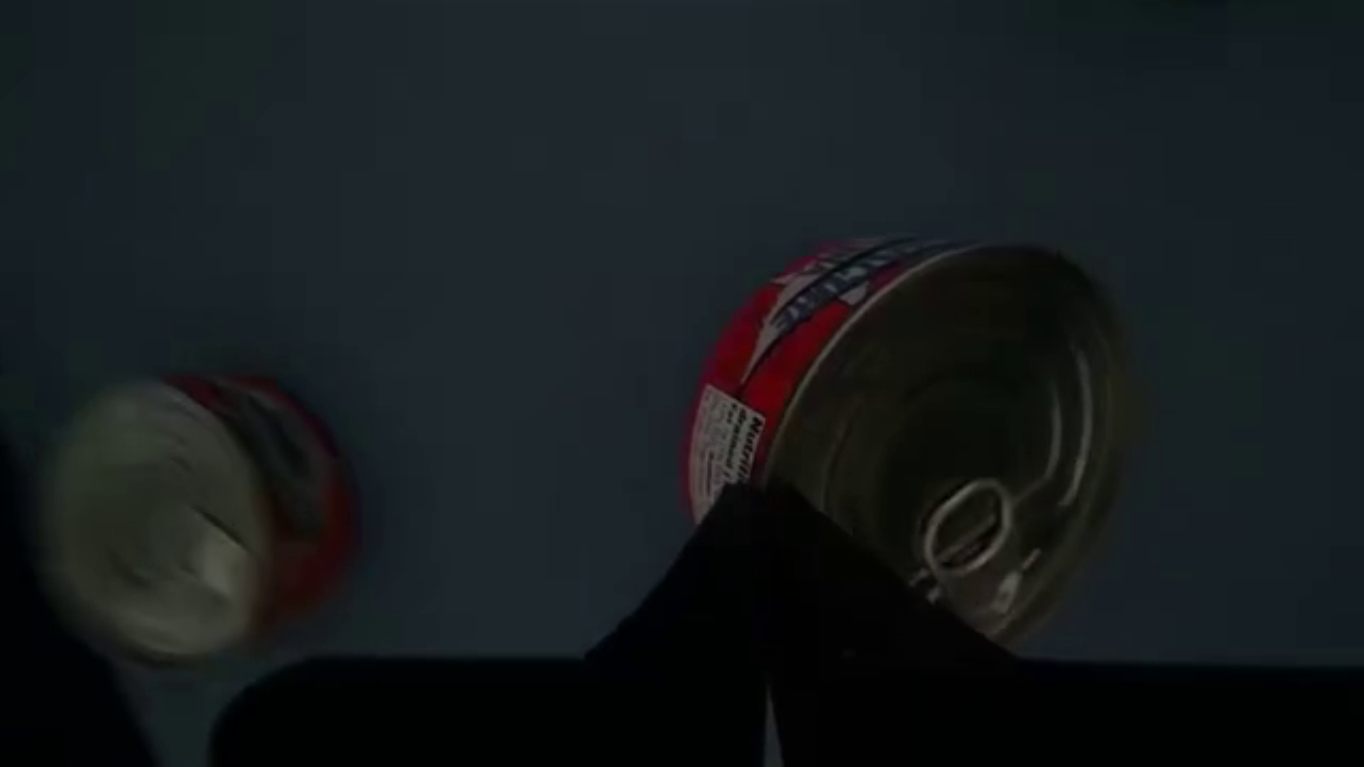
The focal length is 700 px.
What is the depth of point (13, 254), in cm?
24.7
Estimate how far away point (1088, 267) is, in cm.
16.2
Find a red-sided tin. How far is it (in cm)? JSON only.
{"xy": [197, 525], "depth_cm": 19.6}
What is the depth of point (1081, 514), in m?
0.125
